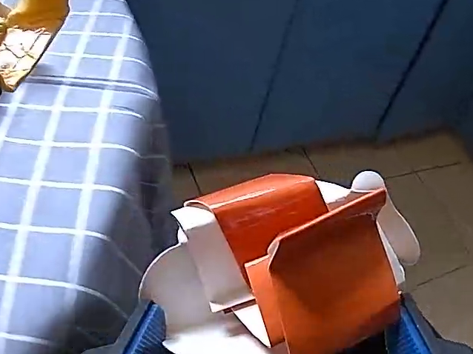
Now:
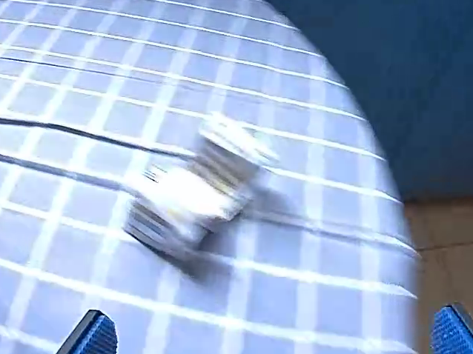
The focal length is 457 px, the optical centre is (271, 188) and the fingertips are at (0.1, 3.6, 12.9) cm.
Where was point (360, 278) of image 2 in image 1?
[97, 107]
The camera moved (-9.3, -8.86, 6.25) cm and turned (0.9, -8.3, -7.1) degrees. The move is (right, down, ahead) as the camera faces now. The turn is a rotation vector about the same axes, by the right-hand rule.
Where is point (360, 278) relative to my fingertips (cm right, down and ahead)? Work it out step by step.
Match in image 1: (97, 107)
Lens distortion: too large to triangulate
Estimated depth ≈ 18.6 cm
Right of the camera ≈ 3.7 cm
Down from the camera ≈ 3.8 cm
From the fingertips = (right, down, depth) - fingertips = (3.7, 3.8, 18.6) - (0.1, 3.6, 12.9) = (3.6, 0.2, 5.7) cm
Between the fingers? no
